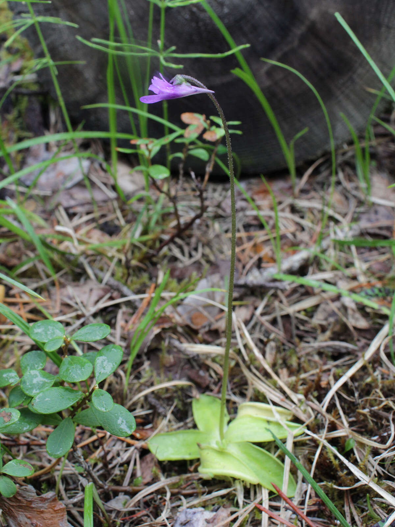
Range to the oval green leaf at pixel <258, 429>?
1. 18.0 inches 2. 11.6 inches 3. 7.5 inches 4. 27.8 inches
3.
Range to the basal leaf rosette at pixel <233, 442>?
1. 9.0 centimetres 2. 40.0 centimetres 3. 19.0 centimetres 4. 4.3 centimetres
3.
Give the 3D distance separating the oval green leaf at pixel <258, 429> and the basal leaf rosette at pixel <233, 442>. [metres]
0.011 metres
